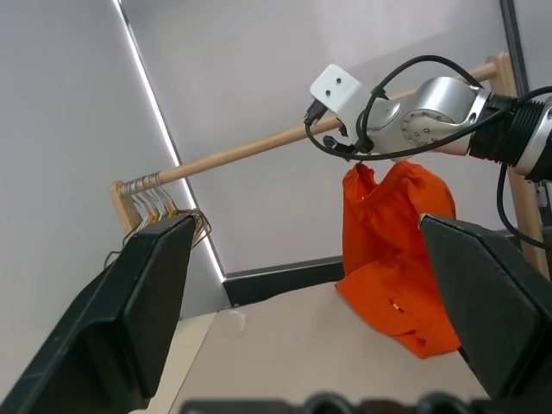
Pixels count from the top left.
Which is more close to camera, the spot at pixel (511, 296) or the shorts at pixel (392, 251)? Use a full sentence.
Looking at the spot at pixel (511, 296) and the shorts at pixel (392, 251), the camera sits closer to the spot at pixel (511, 296).
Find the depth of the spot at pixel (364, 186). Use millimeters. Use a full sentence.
The depth of the spot at pixel (364, 186) is 623 mm.
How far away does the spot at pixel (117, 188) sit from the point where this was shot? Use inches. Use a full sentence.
The range from the camera to the spot at pixel (117, 188) is 29.1 in.
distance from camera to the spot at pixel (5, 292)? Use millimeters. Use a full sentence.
The spot at pixel (5, 292) appears at a camera distance of 636 mm.
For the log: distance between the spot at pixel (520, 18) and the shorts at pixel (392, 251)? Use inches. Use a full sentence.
A straight line from the spot at pixel (520, 18) to the shorts at pixel (392, 251) would be 33.2 in long.
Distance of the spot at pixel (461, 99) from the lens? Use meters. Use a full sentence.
The distance between the lens and the spot at pixel (461, 99) is 0.305 m.
